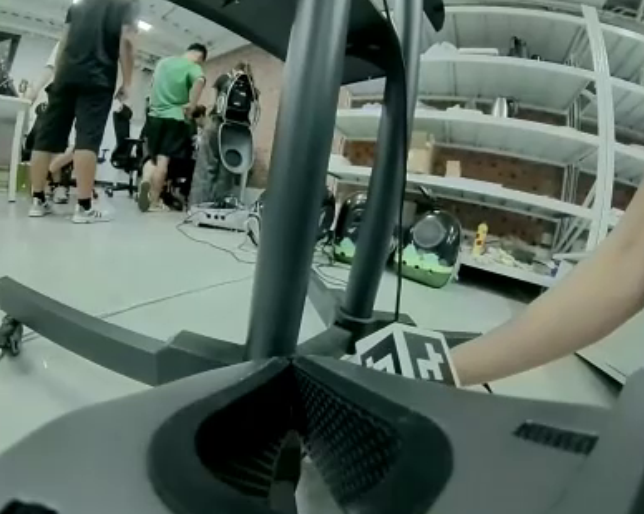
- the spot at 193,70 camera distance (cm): 157.2
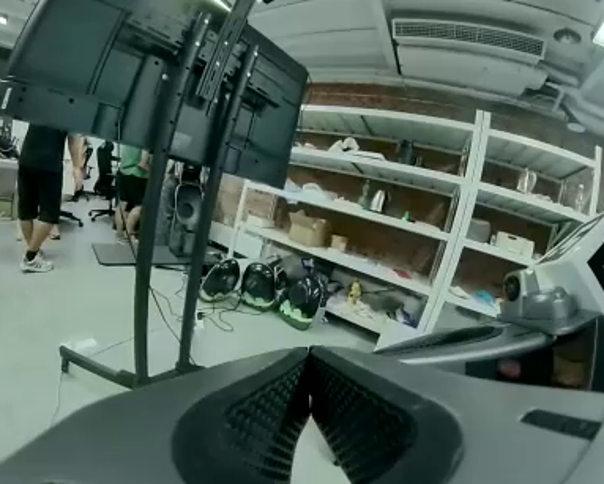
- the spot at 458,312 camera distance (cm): 204.4
